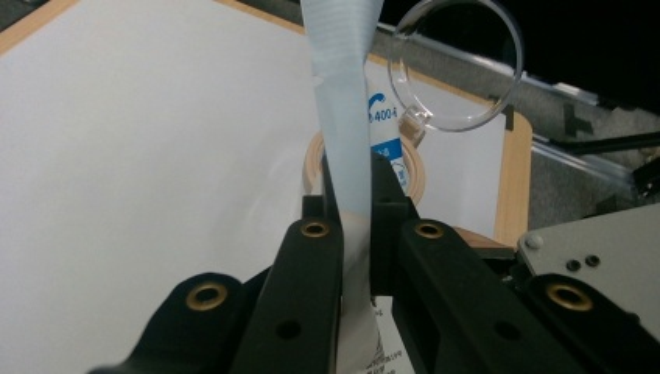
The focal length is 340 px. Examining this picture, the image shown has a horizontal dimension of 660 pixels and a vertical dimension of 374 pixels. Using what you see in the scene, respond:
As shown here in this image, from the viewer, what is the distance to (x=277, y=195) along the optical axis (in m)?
0.302

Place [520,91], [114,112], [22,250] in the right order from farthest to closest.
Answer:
[520,91] → [114,112] → [22,250]

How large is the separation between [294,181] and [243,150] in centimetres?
5.8

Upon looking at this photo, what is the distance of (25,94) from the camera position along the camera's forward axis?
1.010 ft

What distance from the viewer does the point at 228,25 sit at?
1.308ft

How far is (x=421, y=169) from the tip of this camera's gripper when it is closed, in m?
0.127

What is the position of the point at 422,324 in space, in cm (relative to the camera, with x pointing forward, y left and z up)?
(6.7, -1.8, -2.7)

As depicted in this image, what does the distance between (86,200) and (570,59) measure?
1.544 m

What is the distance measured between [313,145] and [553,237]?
0.460 feet

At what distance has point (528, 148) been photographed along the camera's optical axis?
1.332 ft

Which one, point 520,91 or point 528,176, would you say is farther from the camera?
point 520,91

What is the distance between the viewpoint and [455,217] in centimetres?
32.3

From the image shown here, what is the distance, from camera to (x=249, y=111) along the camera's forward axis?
1.123ft

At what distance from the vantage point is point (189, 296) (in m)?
0.061

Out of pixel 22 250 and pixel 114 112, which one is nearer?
pixel 22 250

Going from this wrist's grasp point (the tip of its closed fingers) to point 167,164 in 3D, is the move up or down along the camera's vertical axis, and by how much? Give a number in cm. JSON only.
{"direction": "up", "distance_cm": 2.2}

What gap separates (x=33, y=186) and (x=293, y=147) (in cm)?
21.5

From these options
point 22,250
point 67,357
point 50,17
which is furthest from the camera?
point 50,17

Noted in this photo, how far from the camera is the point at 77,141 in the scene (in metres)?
0.294

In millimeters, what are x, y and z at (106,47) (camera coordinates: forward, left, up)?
(351, 234, 146)

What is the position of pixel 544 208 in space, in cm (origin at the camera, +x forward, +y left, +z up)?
(118.6, -75.6, -7.2)

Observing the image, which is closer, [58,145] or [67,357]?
[67,357]

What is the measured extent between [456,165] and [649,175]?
139.5 centimetres

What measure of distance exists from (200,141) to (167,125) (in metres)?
0.035

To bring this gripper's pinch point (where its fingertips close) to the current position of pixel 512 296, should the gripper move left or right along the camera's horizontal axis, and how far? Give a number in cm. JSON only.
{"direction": "right", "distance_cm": 2.2}

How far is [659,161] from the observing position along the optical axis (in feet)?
4.099

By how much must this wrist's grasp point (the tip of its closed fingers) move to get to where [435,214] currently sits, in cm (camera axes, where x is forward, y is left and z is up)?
(21.0, -9.0, -2.3)
